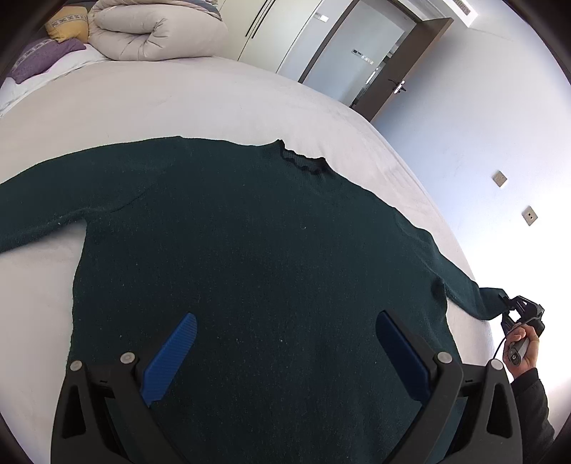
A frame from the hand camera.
For this image, determine the depth of the spot at (126, 346). -> 11.0 centimeters
From where this photo was taken, how far away is the spot at (171, 129)? -> 27.6 centimeters
camera to the spot at (121, 118) distance pls -> 24.7 centimeters
What is the depth value of the spot at (462, 240)? -> 108.9 centimeters
Which is the far one, the spot at (221, 221) or the spot at (317, 181)? -> the spot at (317, 181)
Camera distance of the spot at (136, 154)? -> 21.4 centimeters
need distance the spot at (136, 154) to the spot at (462, 240) -> 162.4 centimeters
